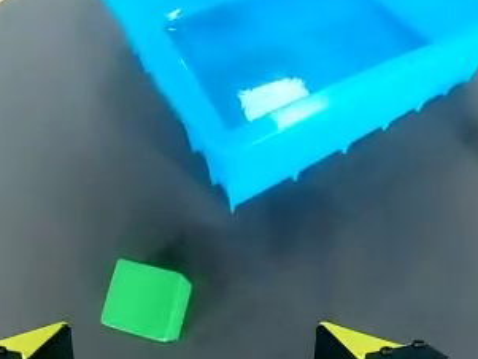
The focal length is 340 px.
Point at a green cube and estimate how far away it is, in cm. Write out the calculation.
Position in the image: (145, 299)
Opposite edges: (138, 335), (156, 267)
Size in the image = sqrt((156 - 138)^2 + (335 - 267)^2) = 70 px
Real size ≈ 2.9 cm
Distance = focal length * real size / size in the image = 340 * 2.9 / 70 = 14.1 cm
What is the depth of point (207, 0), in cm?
21.8
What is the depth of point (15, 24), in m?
0.27
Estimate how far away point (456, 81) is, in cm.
17.1
